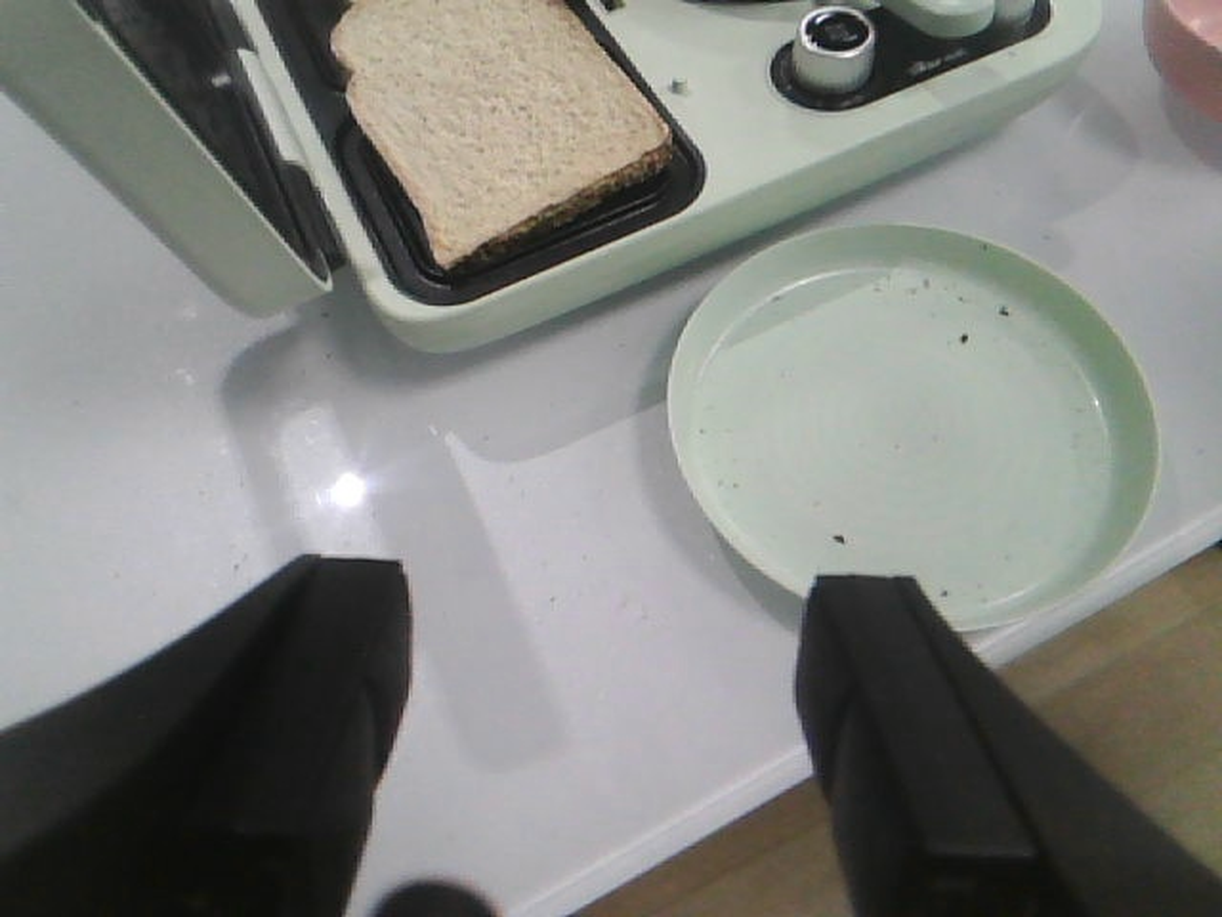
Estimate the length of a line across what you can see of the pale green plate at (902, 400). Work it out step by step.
True size ≈ 18.3 cm
Edges: (671, 371), (1155, 471)
Apparent size = sqrt((1155 - 671)^2 + (471 - 371)^2) = 494 px
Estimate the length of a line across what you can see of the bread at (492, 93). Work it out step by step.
True size ≈ 10.3 cm
Edges: (381, 154), (593, 39)
Apparent size = sqrt((593 - 381)^2 + (154 - 39)^2) = 241 px
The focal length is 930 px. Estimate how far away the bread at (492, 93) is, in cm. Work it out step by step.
Depth = focal length * true size / apparent size = 930 * 10.3 / 241 = 39.7 cm
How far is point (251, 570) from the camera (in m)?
0.368
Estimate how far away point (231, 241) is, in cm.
28.0
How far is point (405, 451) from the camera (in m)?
0.391
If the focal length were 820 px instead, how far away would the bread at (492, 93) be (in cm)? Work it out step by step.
Depth = focal length * true size / apparent size = 820 * 10.3 / 241 = 35.0 cm
